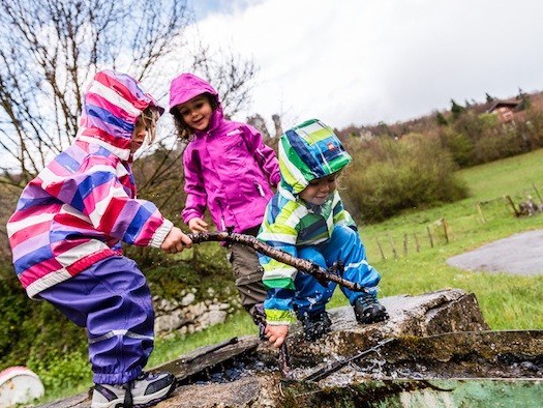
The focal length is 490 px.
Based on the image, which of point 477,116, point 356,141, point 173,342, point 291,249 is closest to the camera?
point 291,249

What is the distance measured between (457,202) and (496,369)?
130ft

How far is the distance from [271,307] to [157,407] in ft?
2.30

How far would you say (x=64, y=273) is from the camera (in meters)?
2.28

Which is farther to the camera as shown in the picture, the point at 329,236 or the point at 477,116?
the point at 477,116

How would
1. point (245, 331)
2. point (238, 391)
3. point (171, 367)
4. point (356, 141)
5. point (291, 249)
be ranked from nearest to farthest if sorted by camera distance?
point (238, 391)
point (291, 249)
point (171, 367)
point (245, 331)
point (356, 141)

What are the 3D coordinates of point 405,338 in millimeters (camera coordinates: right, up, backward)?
(629, -626, -2321)

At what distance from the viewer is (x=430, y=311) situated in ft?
9.27

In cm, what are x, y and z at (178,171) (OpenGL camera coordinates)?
(-175, 61, -924)

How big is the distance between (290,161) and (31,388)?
548 cm

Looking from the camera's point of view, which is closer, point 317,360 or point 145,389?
point 145,389

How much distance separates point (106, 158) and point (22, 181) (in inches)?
262

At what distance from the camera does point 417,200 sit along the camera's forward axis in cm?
4029

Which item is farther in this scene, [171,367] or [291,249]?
[171,367]

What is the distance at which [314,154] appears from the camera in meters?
2.50

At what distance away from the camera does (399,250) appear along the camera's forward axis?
25.4 meters

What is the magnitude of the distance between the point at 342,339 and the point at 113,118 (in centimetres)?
170

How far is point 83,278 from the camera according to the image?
2.30m

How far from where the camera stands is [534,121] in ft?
168

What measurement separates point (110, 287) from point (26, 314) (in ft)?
25.3

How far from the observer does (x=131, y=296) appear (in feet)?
7.60

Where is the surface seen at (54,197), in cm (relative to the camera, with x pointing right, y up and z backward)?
(-108, 3, -244)

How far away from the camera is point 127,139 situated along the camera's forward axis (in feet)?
8.56
